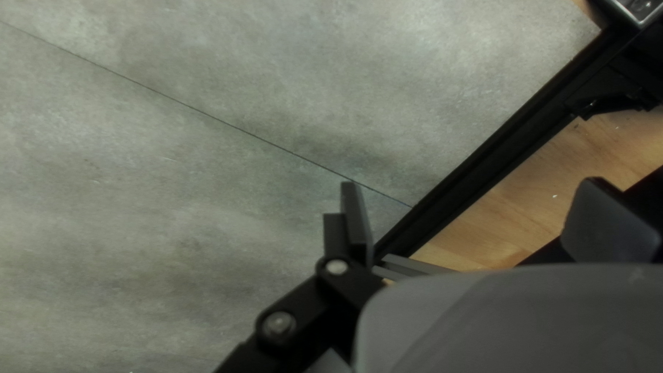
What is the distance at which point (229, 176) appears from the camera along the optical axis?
261 millimetres

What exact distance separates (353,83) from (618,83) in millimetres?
137

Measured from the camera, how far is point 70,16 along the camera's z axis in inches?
7.21

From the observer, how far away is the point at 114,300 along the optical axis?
0.344m

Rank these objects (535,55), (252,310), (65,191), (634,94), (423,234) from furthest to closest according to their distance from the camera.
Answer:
(252,310)
(423,234)
(65,191)
(535,55)
(634,94)

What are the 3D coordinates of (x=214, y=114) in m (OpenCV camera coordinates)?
(-0.071, -0.043, 0.228)

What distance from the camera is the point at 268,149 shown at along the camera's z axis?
24.9 centimetres

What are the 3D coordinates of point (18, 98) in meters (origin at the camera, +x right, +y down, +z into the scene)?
(-0.174, -0.049, 0.208)

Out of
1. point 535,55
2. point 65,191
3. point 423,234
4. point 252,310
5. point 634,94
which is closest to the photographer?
point 634,94

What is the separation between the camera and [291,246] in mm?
318

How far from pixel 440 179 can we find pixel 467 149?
1.22 inches

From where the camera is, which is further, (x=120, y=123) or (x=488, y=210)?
(x=488, y=210)

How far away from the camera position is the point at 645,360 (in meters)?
0.064

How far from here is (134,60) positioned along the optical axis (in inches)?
7.90

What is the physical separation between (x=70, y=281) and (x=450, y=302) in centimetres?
35.2

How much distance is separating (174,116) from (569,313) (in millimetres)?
218

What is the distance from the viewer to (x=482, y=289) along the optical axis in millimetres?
78

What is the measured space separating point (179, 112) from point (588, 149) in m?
0.278

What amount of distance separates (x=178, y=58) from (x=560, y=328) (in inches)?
8.10

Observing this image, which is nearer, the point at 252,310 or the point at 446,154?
the point at 446,154

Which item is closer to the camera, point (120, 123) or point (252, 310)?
point (120, 123)

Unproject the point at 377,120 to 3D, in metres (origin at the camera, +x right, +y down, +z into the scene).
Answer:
(0.030, -0.042, 0.243)

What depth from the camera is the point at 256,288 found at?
0.353 meters
